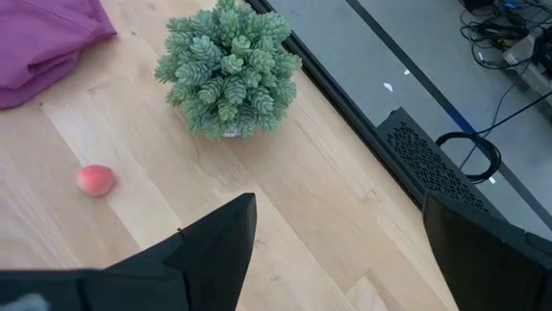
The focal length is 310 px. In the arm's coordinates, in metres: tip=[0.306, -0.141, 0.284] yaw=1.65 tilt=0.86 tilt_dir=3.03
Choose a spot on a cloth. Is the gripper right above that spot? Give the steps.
Cloth: pixel (54, 20)
Spot straight below the gripper: (268, 281)
Offset right in the image ≈ -0.274 m
Offset up in the image ≈ 0.269 m
Image right, in the arm's axes = (cos(yaw), sin(yaw)) = (cos(1.65), sin(1.65)) = (-0.079, 0.997)
Image up, in the arm's axes = (-sin(yaw), cos(yaw)) = (-0.997, -0.079)
Move = offset right × image right + offset up × image up = -0.274 × (-0.079, 0.997) + 0.269 × (-0.997, -0.079) = (-0.247, -0.294) m
Goal = tip + move = (0.306, -0.141) + (-0.247, -0.294) = (0.059, -0.435) m
Length of the move = √((-0.247)² + (-0.294)²) = 0.384 m
Lined up (within 0.02 m)? 0.384 ≥ 0.02, so no
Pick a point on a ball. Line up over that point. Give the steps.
Ball: pixel (94, 175)
Spot straight below the gripper: (268, 281)
Offset right in the image ≈ -0.192 m
Offset up in the image ≈ 0.094 m
Image right, in the arm's axes = (cos(yaw), sin(yaw)) = (cos(1.65), sin(1.65)) = (-0.079, 0.997)
Image up, in the arm's axes = (-sin(yaw), cos(yaw)) = (-0.997, -0.079)
Move = offset right × image right + offset up × image up = -0.192 × (-0.079, 0.997) + 0.094 × (-0.997, -0.079) = (-0.079, -0.199) m
Goal = tip + move = (0.306, -0.141) + (-0.079, -0.199) = (0.227, -0.340) m
Length of the move = √((-0.079)² + (-0.199)²) = 0.214 m
Already lined up (within 0.02 m)? 0.214 ≥ 0.02, so no
